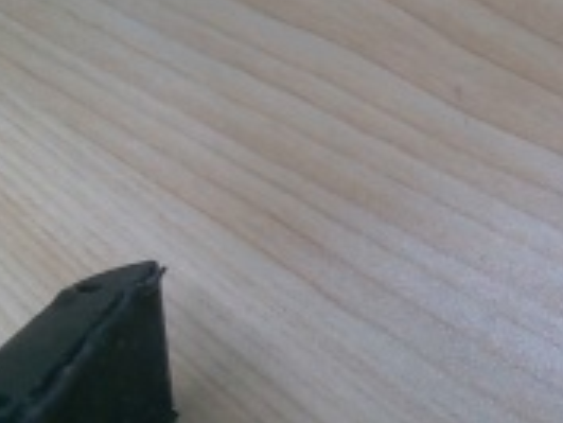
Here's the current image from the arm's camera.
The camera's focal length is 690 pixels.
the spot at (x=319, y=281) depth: 11.1 centimetres
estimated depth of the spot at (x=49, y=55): 14.4 centimetres
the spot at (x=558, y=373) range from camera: 9.7 centimetres
